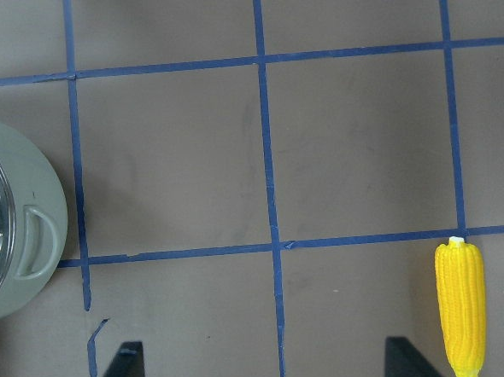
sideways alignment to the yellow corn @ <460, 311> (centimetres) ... right 25.3
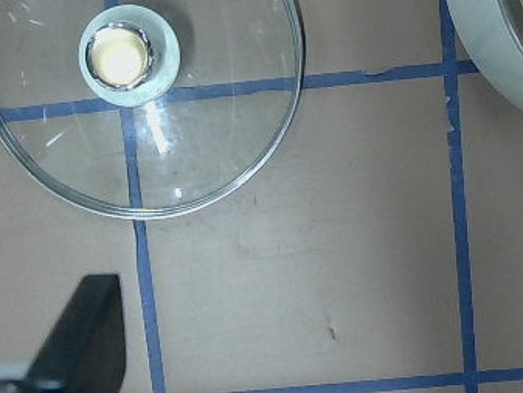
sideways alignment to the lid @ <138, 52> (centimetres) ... left 11.3
